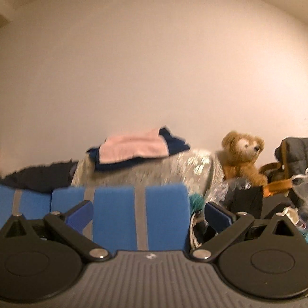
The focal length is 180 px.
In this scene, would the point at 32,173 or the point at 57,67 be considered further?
the point at 57,67

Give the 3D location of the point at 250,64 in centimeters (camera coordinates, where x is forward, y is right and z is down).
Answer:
(94.4, 65.2, -61.2)

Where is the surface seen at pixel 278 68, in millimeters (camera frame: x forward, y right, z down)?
(952, 938, -649)

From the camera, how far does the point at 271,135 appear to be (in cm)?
97.4

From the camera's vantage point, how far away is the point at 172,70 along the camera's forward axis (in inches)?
36.94

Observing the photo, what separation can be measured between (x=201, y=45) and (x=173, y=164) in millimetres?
778

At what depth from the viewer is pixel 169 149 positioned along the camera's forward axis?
2.525ft

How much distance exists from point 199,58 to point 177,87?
0.833 ft

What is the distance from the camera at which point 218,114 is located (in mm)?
958

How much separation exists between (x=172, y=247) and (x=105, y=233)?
10.48 inches

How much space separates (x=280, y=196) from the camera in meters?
0.605

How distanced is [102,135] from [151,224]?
0.559 m

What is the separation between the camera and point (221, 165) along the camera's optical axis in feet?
3.000

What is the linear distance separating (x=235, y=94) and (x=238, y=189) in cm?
61.5

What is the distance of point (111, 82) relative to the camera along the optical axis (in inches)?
36.56

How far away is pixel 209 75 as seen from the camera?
0.944 metres

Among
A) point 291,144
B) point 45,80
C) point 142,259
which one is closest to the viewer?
point 142,259

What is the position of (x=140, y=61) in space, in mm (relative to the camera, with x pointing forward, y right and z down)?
(928, -76, -544)

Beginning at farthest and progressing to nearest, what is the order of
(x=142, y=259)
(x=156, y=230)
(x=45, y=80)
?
1. (x=45, y=80)
2. (x=156, y=230)
3. (x=142, y=259)

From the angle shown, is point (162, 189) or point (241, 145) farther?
point (241, 145)

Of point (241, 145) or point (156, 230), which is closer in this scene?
point (156, 230)

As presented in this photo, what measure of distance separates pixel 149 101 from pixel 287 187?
2.792 ft

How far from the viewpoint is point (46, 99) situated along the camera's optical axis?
91.0 cm
